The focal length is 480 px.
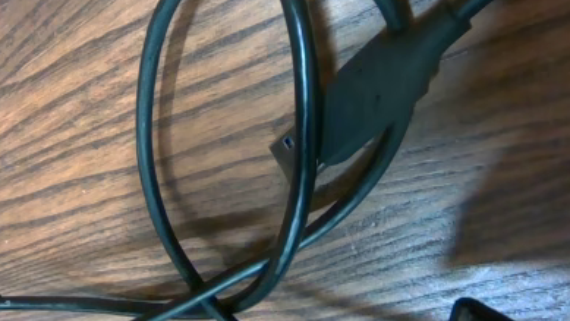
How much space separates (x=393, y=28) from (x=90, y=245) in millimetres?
118

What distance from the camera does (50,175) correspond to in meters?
0.147

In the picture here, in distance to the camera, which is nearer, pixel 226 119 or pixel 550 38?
pixel 550 38

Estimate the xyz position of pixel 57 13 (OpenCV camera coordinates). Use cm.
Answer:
(-6.2, -4.0, 12.1)

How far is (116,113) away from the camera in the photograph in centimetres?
12.8

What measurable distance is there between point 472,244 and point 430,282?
0.014 m

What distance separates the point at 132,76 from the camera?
12.2 cm

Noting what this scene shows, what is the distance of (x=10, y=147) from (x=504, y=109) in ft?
0.467

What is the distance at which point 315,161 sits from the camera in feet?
0.349

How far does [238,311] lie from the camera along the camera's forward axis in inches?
5.37

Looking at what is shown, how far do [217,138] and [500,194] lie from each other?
0.212 ft

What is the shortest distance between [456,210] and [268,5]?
6.0cm

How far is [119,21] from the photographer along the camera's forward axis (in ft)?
0.381

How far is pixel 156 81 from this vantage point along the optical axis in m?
0.120

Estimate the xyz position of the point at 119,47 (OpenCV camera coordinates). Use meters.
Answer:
(-0.043, -0.030, 0.119)

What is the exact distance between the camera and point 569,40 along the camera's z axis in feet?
0.296

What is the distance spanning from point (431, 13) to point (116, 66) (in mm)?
78

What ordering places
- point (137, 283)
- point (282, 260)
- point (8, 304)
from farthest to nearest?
1. point (8, 304)
2. point (137, 283)
3. point (282, 260)

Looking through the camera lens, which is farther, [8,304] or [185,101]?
[8,304]

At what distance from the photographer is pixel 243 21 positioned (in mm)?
106

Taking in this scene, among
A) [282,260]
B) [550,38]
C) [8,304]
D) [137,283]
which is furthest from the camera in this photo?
[8,304]

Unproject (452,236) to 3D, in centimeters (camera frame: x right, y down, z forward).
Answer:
(3.6, 1.7, 11.2)
